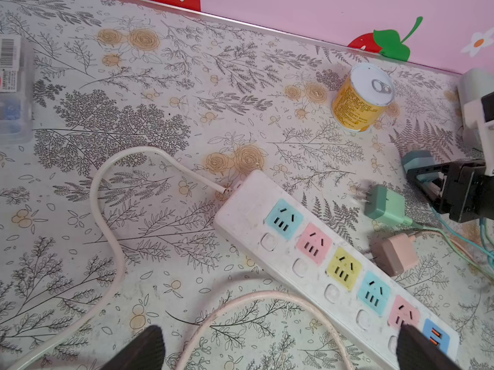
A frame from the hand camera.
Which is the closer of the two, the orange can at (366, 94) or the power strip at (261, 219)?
Should be the power strip.
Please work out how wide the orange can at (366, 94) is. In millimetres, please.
I'd put it at 69 mm.
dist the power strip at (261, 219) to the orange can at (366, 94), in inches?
Roughly 8.9 in.
